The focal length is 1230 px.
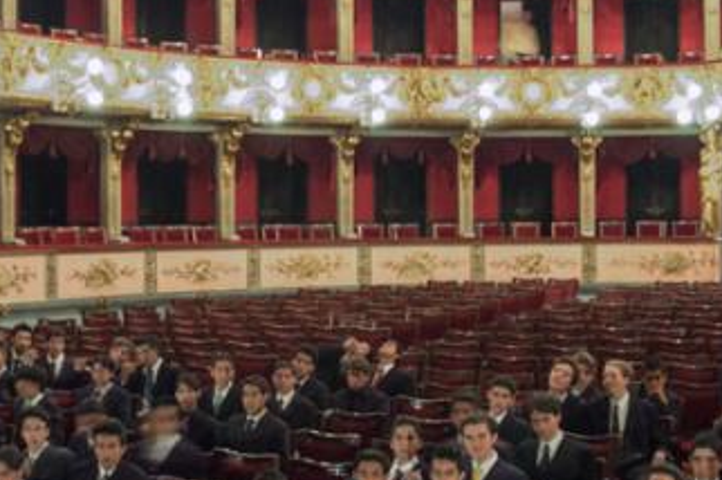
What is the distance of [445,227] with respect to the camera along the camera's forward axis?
27.1m

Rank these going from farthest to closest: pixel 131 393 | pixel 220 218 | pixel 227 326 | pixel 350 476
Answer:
1. pixel 220 218
2. pixel 227 326
3. pixel 131 393
4. pixel 350 476

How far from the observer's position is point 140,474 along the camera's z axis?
8214mm

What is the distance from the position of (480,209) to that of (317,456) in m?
19.3

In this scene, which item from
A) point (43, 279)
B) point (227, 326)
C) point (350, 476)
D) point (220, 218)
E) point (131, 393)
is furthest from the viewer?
point (220, 218)

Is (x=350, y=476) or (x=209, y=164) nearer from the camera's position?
(x=350, y=476)

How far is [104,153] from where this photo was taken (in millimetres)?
22991

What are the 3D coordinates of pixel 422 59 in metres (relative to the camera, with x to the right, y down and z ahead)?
(1.33, -3.90, 26.37)

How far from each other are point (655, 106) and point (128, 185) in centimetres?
1097

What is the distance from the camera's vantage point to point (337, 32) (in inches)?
1048

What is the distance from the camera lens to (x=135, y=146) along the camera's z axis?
24.6 metres

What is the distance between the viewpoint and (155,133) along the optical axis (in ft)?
80.8

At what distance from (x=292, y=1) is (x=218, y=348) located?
14496mm

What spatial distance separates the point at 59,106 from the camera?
21.1 metres

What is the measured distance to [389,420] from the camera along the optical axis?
1031 centimetres

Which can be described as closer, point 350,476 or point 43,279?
point 350,476

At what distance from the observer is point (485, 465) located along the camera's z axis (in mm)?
7626

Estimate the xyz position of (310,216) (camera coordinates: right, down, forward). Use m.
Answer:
(-1.11, -0.53, 27.08)

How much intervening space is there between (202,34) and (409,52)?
4876 millimetres

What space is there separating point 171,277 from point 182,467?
14484 mm

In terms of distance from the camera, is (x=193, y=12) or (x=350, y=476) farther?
(x=193, y=12)

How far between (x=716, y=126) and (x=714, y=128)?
0.07 m

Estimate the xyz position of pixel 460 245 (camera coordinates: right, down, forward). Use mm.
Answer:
(2112, 106, 26086)
